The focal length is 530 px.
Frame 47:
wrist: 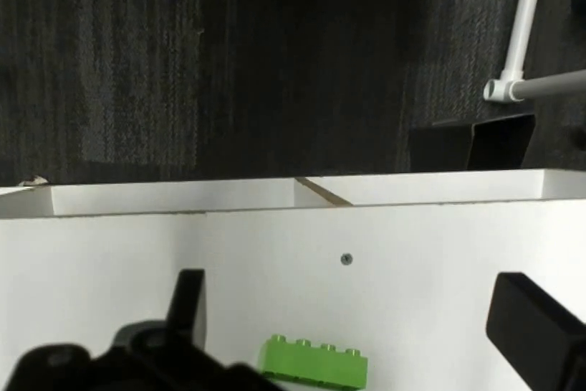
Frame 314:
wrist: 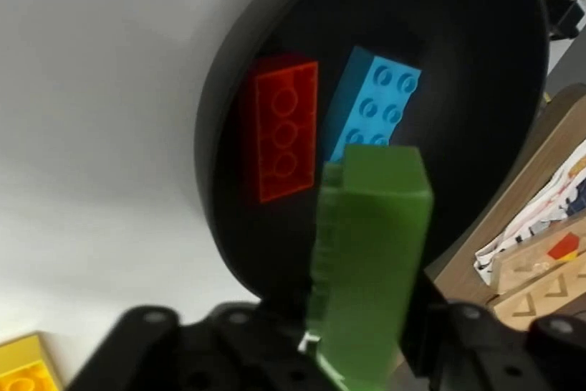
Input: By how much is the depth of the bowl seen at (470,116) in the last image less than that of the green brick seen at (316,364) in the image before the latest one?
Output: 5.8 cm
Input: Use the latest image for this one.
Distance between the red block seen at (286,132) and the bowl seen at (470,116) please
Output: Approx. 9.5 cm
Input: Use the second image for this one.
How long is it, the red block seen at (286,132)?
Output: Approx. 6.4 cm
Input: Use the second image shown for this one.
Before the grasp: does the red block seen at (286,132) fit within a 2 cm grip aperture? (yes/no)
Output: No
